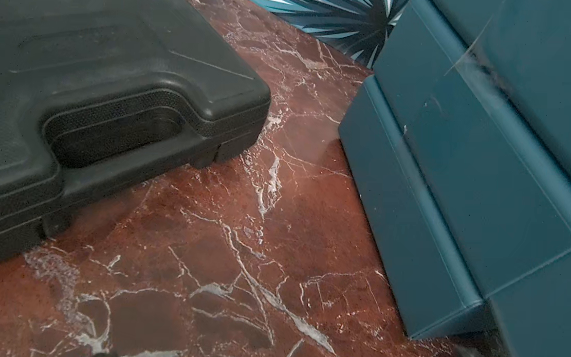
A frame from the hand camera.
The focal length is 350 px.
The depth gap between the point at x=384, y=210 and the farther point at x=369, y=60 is 23.5 centimetres.
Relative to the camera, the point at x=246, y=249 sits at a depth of 26.1 centimetres.
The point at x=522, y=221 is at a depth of 18.1 centimetres.
